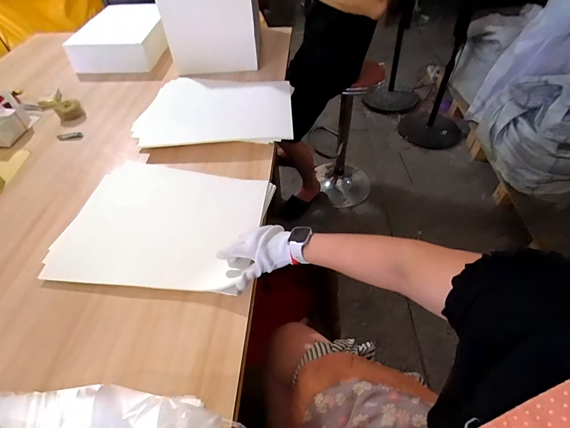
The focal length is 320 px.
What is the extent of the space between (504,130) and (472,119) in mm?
531

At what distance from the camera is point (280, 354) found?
704 mm

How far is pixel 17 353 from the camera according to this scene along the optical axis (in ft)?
1.819

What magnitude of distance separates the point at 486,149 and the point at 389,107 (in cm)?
85.9

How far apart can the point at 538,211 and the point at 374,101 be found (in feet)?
4.386

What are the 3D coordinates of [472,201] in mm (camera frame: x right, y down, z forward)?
(1110, -76, 1894)

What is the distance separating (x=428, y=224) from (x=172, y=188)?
59.17 inches

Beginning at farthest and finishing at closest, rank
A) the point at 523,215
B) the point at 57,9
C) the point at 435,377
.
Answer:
the point at 57,9
the point at 523,215
the point at 435,377

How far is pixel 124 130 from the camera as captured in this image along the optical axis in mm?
1018

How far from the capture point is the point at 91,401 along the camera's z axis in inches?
18.65

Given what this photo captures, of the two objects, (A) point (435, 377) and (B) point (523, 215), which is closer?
(A) point (435, 377)

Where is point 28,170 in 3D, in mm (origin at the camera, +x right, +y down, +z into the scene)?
(-712, -122, 885)

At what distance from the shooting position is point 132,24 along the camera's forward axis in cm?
122.4

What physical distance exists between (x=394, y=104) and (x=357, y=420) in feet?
8.233

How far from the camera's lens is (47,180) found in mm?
857

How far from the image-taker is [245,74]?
1.249m

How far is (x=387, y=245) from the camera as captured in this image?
1.477 ft

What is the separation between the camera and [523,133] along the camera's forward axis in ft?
5.020

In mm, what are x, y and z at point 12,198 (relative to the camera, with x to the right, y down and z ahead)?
(-690, -40, 807)

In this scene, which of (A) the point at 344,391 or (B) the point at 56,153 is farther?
(B) the point at 56,153

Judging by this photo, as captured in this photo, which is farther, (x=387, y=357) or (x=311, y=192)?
(x=311, y=192)

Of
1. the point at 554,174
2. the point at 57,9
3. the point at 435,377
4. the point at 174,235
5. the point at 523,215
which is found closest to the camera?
the point at 174,235

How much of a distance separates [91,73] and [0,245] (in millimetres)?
849
